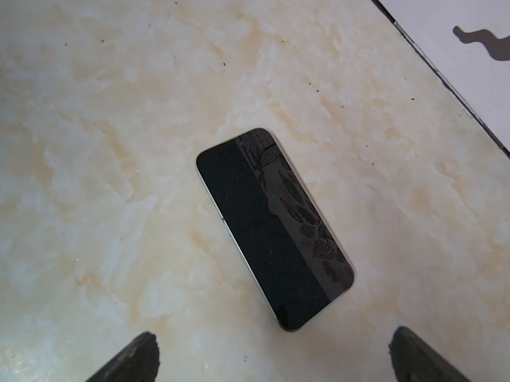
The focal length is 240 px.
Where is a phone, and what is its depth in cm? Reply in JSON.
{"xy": [301, 268], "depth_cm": 18.4}
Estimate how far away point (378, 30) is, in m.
0.308
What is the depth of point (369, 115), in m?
0.258
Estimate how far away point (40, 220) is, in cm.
16.6
